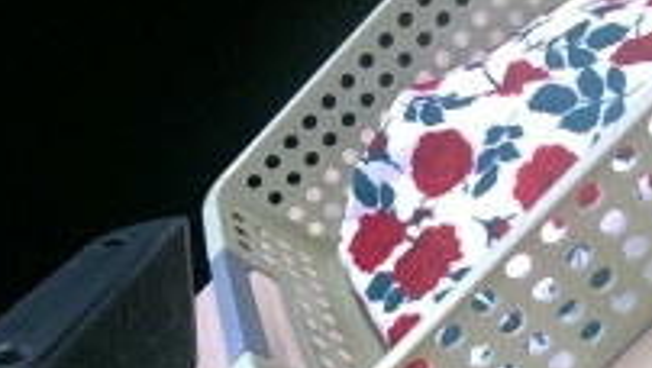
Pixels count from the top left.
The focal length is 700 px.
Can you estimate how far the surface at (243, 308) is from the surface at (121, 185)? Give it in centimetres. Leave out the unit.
84.5

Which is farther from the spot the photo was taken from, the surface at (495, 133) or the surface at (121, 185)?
surface at (121, 185)

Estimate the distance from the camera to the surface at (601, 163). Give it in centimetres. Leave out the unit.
19.4

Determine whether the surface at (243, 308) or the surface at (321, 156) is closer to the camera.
surface at (243, 308)

